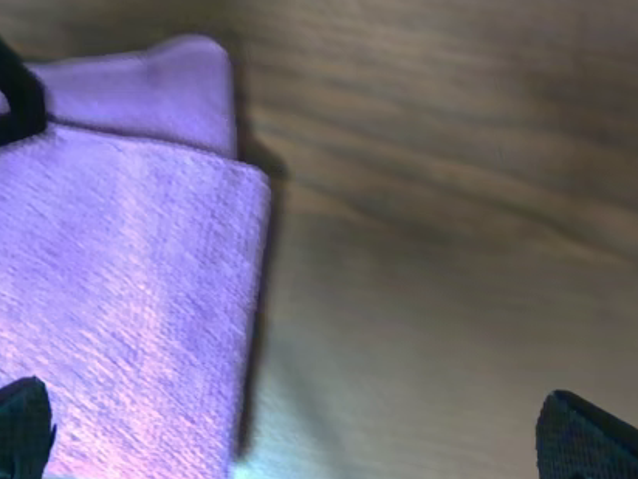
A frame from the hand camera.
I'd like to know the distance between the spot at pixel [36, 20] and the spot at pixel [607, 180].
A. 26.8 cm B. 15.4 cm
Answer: A. 26.8 cm
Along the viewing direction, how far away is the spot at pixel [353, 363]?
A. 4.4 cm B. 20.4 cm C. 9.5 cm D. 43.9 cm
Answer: B. 20.4 cm
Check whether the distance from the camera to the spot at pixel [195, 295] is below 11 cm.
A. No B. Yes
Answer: A. No
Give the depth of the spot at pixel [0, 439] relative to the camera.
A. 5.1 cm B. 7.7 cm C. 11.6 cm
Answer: B. 7.7 cm
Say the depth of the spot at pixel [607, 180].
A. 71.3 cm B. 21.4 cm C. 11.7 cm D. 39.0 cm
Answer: B. 21.4 cm
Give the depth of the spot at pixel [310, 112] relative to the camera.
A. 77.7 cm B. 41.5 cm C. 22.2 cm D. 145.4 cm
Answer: C. 22.2 cm
